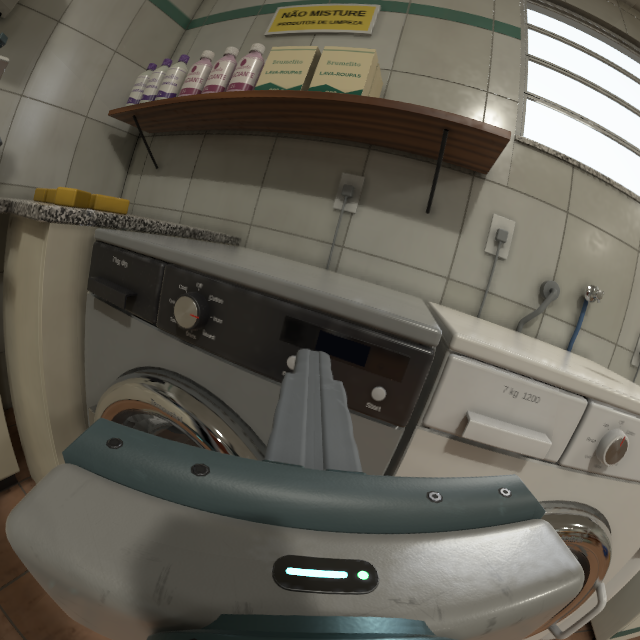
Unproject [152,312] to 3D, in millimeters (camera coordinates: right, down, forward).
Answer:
(-254, -11, 421)

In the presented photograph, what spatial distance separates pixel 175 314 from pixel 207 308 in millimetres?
47

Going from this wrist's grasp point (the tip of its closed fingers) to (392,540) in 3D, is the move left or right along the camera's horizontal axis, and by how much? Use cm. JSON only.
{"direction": "right", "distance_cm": 2.1}

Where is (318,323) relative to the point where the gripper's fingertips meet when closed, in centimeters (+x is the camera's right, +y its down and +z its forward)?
(0.4, -2.8, 14.2)

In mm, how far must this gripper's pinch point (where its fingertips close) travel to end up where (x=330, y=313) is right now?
148

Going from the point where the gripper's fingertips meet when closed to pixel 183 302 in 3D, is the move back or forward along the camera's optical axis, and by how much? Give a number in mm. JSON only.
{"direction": "forward", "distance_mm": 169}

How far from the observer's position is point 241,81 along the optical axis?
724mm

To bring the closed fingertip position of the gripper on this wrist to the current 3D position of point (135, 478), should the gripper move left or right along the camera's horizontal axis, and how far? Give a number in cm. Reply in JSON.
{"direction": "left", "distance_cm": 3.5}

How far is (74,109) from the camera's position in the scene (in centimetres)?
74.4

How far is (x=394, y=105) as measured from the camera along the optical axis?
22.87 inches

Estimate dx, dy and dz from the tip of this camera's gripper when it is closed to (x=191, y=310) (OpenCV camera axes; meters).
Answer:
(-0.158, -0.044, 0.167)

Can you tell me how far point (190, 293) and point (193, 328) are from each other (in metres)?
0.046

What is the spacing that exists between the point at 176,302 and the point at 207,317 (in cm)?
4.8

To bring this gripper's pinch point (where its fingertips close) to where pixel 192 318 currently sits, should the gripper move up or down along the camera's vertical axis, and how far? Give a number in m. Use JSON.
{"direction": "up", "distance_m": 0.034}

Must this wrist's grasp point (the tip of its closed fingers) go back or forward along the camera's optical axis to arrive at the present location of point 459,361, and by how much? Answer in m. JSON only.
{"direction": "forward", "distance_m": 0.120}

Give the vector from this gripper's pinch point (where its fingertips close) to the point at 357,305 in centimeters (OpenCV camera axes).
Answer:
(4.7, -4.7, 12.9)

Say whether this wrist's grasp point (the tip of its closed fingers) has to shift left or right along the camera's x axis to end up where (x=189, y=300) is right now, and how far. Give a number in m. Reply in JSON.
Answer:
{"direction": "left", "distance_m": 0.161}

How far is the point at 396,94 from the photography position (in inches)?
31.49

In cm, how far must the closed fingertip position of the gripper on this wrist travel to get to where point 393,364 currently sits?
15.0

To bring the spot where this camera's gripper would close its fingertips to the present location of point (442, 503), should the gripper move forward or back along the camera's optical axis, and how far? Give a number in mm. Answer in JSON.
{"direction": "back", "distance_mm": 142}
